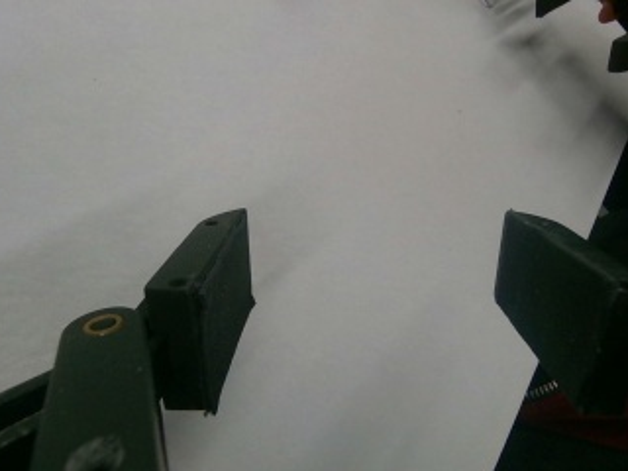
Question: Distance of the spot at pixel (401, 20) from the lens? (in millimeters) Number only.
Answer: 262

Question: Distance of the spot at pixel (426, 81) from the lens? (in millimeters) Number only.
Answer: 249

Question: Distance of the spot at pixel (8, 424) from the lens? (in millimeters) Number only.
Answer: 62

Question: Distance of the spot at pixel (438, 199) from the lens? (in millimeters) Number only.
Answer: 214

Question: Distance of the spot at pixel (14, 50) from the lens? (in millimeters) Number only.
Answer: 146

